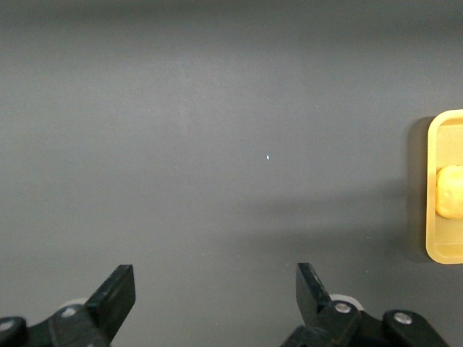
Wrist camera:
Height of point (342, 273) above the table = 0.0 cm.
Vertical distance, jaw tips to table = 35.0 cm.
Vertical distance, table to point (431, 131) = 2.5 cm.
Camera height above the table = 50.4 cm.
